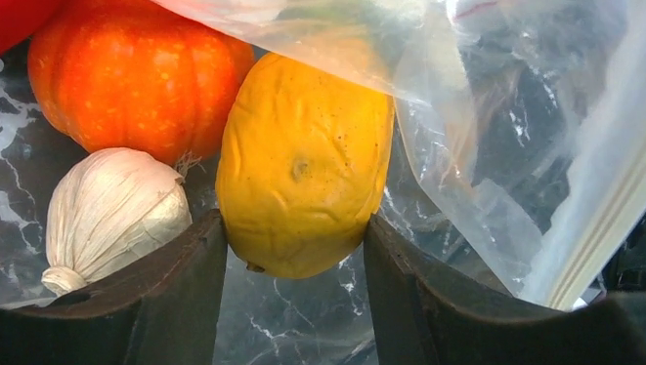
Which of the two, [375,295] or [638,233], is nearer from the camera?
[375,295]

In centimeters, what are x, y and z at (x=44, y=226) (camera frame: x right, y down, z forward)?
(-11.9, 1.9, 17.4)

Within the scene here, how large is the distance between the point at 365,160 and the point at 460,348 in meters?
0.070

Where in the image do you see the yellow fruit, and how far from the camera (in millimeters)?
(305,179), 120 millimeters

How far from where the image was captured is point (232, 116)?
0.131 metres

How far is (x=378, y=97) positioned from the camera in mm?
132

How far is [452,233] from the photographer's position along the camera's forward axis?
322 mm

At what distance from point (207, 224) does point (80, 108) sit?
0.060 m

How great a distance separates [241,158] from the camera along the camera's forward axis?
0.403ft

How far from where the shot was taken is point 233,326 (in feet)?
0.732

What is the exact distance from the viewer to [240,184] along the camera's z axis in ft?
0.399

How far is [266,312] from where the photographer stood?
0.235 m

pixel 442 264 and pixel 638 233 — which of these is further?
pixel 638 233

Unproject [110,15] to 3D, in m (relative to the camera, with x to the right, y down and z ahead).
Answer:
(-0.072, -0.057, 0.137)

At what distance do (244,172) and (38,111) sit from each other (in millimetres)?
115

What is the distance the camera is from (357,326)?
272 mm

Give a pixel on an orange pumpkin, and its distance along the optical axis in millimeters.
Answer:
[134,75], 136 millimeters

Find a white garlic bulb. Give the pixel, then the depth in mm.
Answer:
(114, 212), 127 mm

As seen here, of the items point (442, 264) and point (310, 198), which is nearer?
point (442, 264)

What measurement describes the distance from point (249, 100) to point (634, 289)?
284 millimetres
